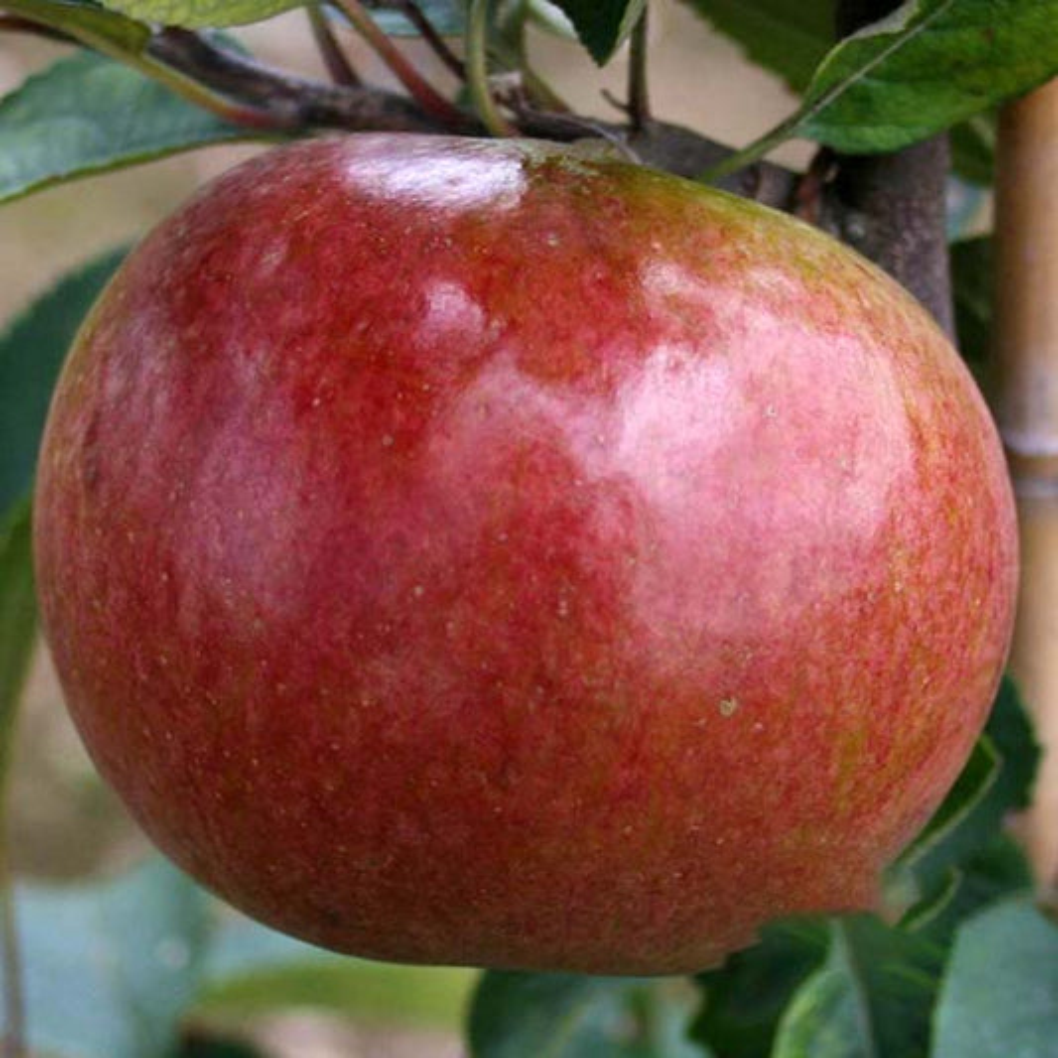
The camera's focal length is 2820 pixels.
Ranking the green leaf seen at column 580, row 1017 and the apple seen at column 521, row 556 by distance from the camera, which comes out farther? green leaf
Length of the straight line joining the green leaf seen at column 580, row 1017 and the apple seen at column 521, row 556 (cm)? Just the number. 10.0
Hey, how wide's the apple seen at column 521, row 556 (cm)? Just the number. 8.0
